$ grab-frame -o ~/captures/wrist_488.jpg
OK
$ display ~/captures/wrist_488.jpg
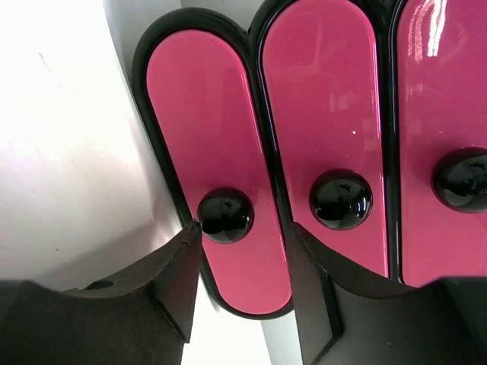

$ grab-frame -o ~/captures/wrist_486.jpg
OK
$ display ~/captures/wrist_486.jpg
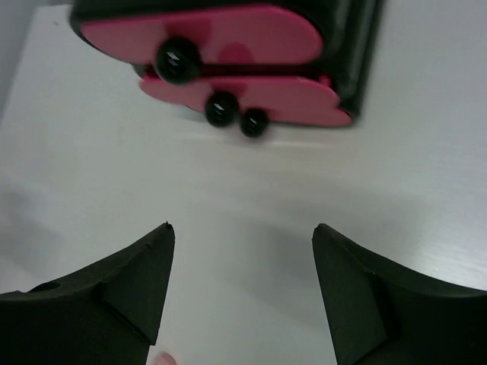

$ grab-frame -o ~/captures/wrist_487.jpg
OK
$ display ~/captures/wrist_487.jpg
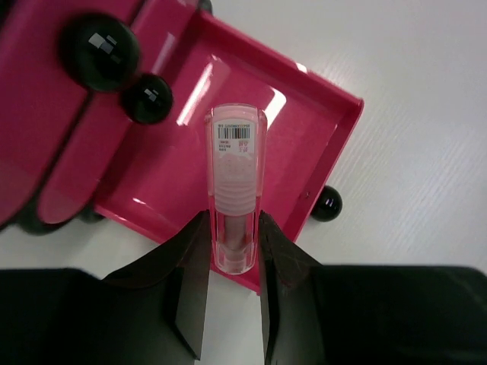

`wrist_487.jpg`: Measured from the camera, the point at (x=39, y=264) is 26.1 cm away.
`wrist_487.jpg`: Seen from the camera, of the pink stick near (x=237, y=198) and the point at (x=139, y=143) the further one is the point at (x=139, y=143).
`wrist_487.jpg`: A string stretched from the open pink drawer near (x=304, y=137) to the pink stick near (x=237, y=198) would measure 14.7 cm.
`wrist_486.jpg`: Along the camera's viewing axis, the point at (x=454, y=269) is 23.2 cm out.
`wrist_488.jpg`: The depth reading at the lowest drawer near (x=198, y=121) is 15.4 cm.
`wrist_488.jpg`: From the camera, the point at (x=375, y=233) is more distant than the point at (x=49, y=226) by 7.3 cm.
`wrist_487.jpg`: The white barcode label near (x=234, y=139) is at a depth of 11.8 cm.
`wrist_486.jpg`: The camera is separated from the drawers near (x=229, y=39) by 17.1 cm.
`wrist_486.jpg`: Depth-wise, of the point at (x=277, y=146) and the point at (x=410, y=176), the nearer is the point at (x=410, y=176).
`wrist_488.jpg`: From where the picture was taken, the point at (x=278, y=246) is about 18.1 cm away.
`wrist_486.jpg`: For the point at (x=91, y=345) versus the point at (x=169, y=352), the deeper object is the point at (x=169, y=352).
